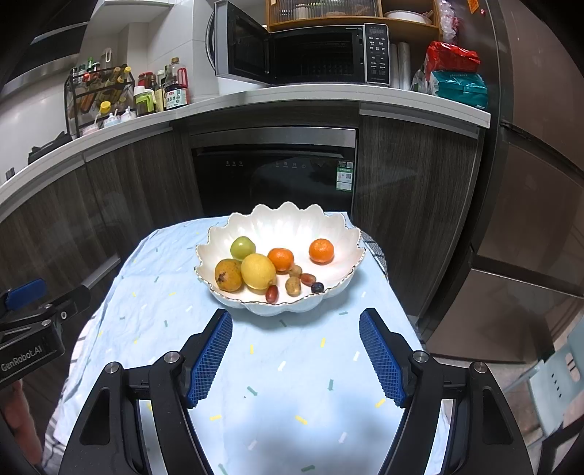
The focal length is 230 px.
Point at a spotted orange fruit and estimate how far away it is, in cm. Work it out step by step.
Pixel: (321, 251)
Edge pixels: (308, 250), (334, 250)
Span in pixels = 334 - 308 = 26 px
Physical span ~ 4.5 cm
Distance = focal length * physical span / span in pixels = 230 * 4.5 / 26 = 39.8 cm
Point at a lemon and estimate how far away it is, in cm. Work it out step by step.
Pixel: (258, 271)
Edge pixels: (258, 253), (258, 289)
Span in pixels = 289 - 253 = 36 px
Physical span ~ 5.5 cm
Distance = focal length * physical span / span in pixels = 230 * 5.5 / 36 = 35.1 cm
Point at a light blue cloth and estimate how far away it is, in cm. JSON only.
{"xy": [157, 302], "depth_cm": 34.4}
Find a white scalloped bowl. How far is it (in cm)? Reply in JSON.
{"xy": [291, 228], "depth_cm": 47.7}
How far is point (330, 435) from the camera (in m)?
0.180
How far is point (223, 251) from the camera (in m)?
0.416
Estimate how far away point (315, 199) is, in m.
0.654
